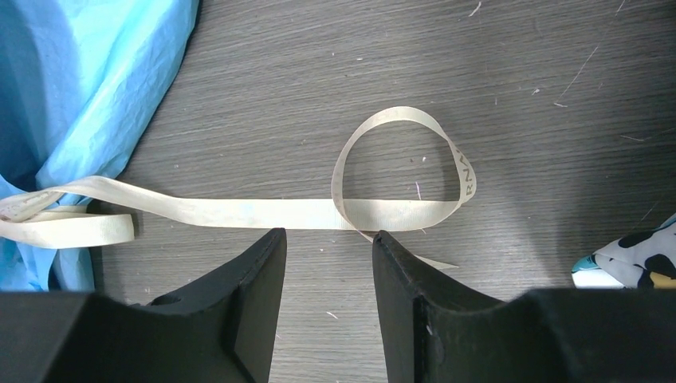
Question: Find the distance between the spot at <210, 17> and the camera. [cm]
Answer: Somewhere near 29.3 cm.

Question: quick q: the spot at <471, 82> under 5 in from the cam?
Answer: no

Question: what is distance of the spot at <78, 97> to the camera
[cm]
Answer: Approximately 26.6 cm.

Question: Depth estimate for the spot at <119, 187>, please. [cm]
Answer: Roughly 30.3 cm.

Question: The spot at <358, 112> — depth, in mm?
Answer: I'd estimate 262 mm.

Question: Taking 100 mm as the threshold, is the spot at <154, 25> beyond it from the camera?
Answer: yes

